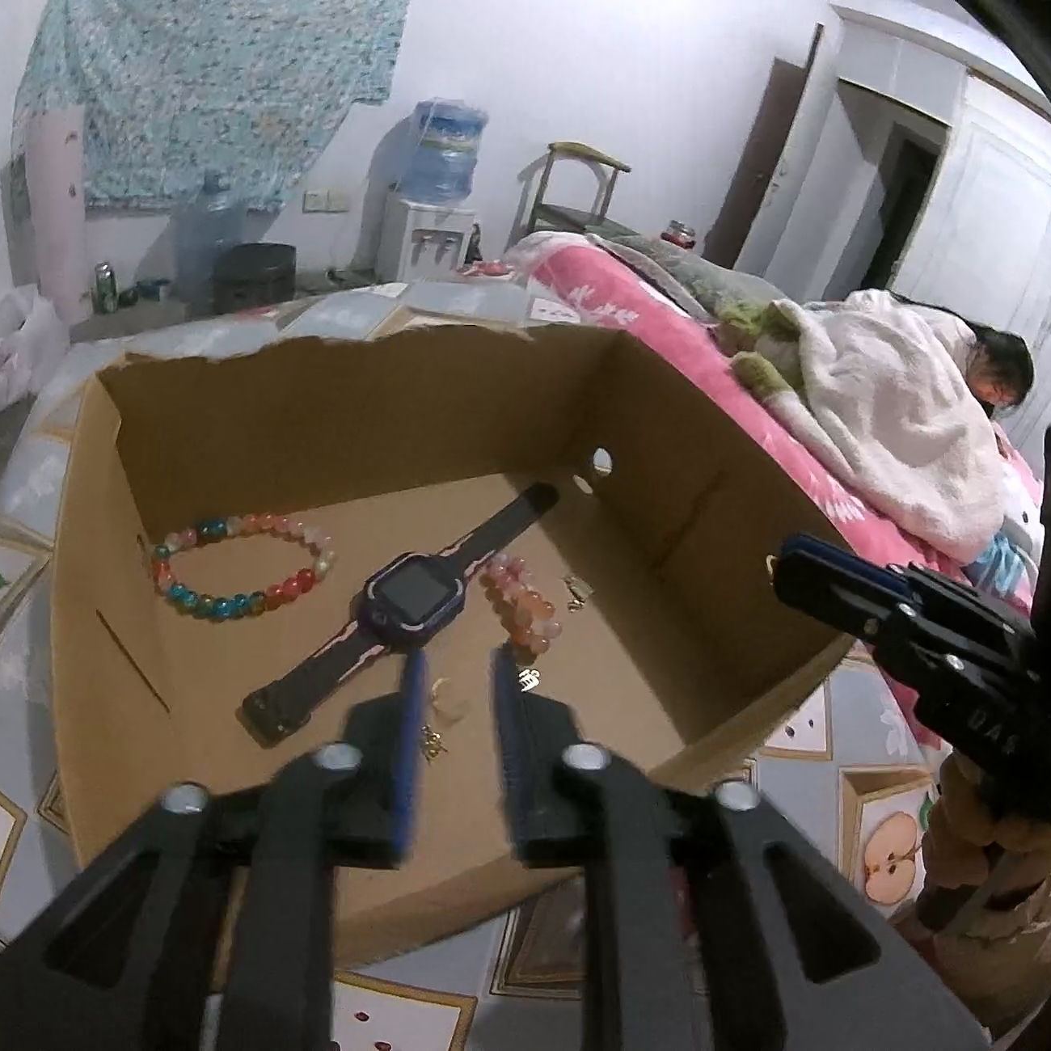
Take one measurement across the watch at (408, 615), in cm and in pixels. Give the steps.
Actual span: about 4.2 cm
Endpoints: (375, 573), (428, 640)
Span in pixels = sqrt((428 - 375)^2 + (640 - 573)^2) = 85 px
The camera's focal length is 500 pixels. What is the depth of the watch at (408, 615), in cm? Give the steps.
Distance from the camera = focal length * actual span / span in pixels = 500 * 4.2 / 85 = 24.7 cm
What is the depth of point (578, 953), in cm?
15.3
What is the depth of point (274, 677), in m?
0.21
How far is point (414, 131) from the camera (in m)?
1.25
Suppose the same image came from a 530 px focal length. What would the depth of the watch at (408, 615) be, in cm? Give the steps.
Distance from the camera = focal length * actual span / span in pixels = 530 * 4.2 / 85 = 26.2 cm
